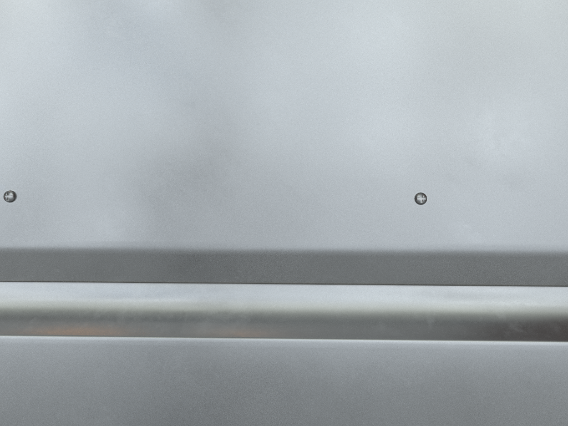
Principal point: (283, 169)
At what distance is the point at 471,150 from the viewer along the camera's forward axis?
0.34 metres

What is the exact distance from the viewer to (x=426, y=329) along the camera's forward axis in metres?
0.32

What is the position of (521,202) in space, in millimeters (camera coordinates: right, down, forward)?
(162, 22, 334)

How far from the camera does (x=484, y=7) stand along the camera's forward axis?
0.35 m

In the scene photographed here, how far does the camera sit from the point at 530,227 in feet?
1.09

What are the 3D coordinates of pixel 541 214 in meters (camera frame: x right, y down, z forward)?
(0.17, 0.03, 0.33)

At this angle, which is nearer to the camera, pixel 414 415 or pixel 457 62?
pixel 414 415

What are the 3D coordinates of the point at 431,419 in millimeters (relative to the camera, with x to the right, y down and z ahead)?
(94, 160, 312)

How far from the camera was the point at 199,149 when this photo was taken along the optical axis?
1.12ft

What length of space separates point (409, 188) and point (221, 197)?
0.13m

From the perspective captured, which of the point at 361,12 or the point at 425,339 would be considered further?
the point at 361,12

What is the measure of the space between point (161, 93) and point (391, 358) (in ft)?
0.78

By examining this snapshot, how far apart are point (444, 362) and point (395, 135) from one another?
152 millimetres

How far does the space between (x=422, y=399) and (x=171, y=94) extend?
26 centimetres

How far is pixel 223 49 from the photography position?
349 mm

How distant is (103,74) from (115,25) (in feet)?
0.12

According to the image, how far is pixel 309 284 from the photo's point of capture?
341 millimetres

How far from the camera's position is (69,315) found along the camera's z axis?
13.1 inches

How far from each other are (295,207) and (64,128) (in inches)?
6.8

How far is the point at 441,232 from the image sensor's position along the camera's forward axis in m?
0.33
